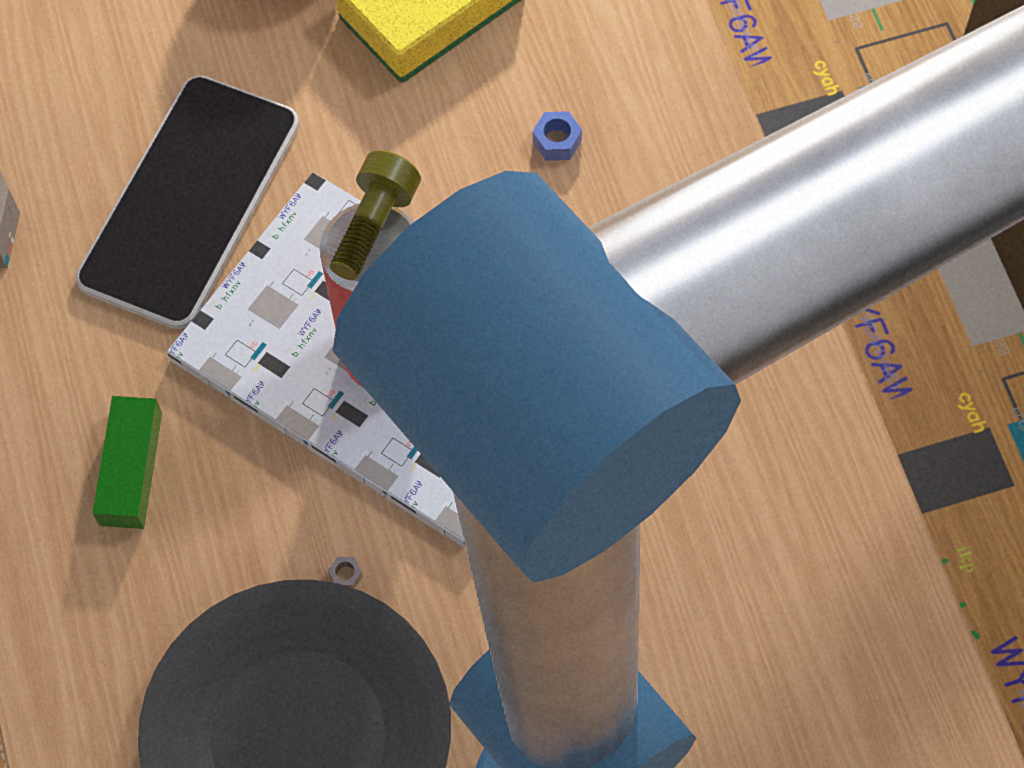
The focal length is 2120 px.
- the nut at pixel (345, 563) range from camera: 115.8 cm
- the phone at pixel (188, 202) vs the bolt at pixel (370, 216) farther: the phone
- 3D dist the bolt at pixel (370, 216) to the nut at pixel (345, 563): 20.8 cm
